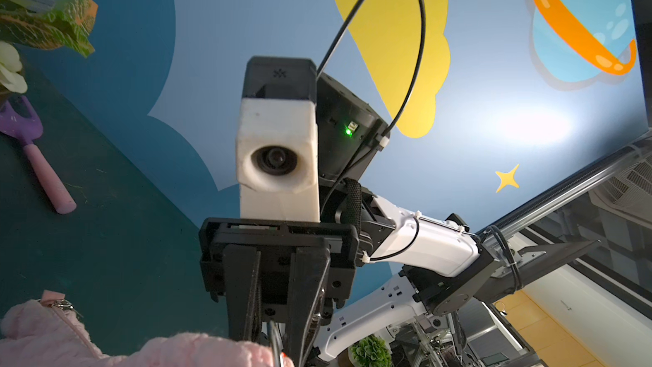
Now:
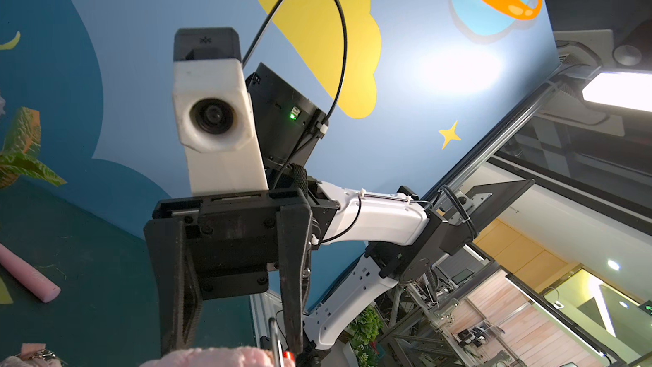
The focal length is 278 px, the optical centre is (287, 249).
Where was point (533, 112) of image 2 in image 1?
[606, 177]
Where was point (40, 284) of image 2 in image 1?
[59, 193]
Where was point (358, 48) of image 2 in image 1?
[423, 65]
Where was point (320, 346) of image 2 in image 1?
[323, 355]
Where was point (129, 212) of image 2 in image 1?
[165, 172]
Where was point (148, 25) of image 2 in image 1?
[227, 1]
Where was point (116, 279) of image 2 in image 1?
[133, 223]
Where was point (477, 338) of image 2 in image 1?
out of view
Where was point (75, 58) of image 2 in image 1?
[156, 17]
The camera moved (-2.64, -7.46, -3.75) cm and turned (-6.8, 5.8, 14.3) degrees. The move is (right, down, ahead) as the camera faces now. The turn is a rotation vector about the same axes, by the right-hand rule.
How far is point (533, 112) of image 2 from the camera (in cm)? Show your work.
In image 1: (606, 177)
Lens distortion: small, but non-square pixels can throw off triangulation
Depth by eye ≈ 68.4 cm
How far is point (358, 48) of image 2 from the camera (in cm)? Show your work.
In image 1: (423, 65)
Lens distortion: small, but non-square pixels can throw off triangulation
Depth by eye ≈ 55.8 cm
